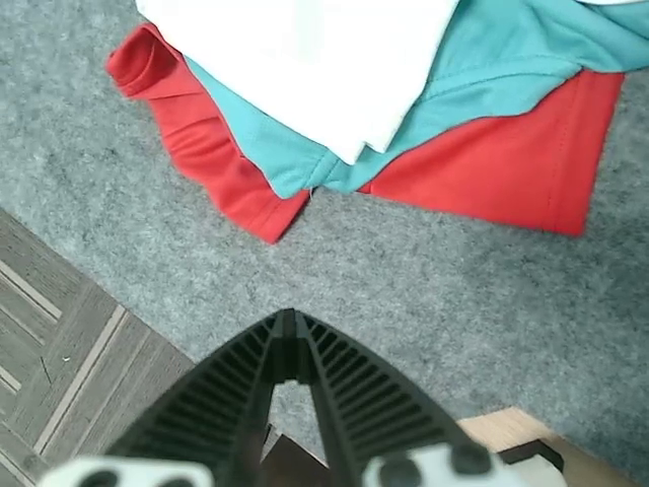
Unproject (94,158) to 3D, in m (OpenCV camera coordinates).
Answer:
(-0.143, -0.054, 0.288)

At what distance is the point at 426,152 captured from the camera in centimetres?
23.2

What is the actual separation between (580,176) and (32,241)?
122.1 cm

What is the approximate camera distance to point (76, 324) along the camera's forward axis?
1.104m

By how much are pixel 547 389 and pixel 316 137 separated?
0.169m

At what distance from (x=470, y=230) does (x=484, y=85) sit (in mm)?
71

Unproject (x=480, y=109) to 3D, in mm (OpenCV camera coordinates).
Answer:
(76, -66, 223)

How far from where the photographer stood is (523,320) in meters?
0.232

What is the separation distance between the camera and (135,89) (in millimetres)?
261

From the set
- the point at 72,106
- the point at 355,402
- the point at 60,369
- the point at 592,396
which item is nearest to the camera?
the point at 355,402

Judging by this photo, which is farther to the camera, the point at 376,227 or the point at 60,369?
the point at 60,369

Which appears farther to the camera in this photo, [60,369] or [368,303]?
[60,369]

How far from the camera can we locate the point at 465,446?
7.5 centimetres

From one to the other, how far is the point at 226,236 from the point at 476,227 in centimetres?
14.0

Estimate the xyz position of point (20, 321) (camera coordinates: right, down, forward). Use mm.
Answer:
(-748, 189, 1136)

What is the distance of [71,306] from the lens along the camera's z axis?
43.42 inches

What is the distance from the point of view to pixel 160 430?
3.38 inches

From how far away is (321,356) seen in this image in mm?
107

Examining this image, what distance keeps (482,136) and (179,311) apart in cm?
19.9

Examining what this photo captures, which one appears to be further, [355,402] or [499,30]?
[499,30]

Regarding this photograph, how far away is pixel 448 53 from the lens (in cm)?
21.9

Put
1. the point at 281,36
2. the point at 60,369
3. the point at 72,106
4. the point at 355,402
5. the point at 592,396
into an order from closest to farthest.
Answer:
1. the point at 355,402
2. the point at 281,36
3. the point at 592,396
4. the point at 72,106
5. the point at 60,369
